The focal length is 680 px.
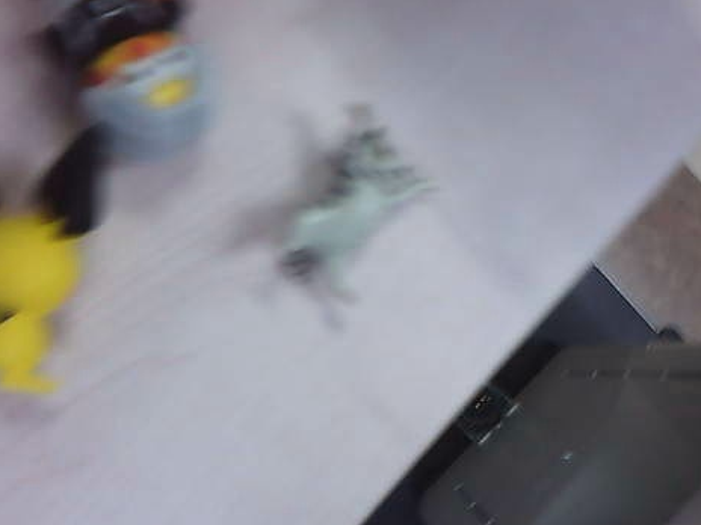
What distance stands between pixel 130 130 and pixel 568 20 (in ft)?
0.533

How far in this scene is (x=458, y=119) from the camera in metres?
0.249

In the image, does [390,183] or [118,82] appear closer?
[118,82]

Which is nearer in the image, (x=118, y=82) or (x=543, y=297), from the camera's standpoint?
(x=118, y=82)

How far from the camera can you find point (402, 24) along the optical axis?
246 millimetres

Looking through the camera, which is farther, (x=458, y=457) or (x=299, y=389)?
(x=458, y=457)

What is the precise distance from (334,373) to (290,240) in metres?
0.049

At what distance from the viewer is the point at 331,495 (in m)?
0.236

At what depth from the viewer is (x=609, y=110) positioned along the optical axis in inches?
10.20

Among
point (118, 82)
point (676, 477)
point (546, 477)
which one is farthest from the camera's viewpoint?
point (546, 477)

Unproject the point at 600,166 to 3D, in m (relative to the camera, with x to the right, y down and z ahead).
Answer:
(0.094, -0.036, 0.258)

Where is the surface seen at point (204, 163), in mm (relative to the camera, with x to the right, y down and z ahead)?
(-49, -33, 233)

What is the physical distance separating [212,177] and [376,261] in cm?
6.3

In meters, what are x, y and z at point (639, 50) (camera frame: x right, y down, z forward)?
(0.109, -0.080, 0.262)

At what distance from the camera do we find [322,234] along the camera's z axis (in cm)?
23.0

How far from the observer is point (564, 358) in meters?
0.860

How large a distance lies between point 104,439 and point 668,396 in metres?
0.513

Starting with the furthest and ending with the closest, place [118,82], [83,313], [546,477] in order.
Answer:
[546,477]
[83,313]
[118,82]

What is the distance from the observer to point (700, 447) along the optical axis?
49.3cm

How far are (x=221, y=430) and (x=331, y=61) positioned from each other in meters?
0.132

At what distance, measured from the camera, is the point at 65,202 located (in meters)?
0.197

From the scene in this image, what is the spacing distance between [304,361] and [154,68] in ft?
0.341

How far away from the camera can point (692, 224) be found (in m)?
1.001
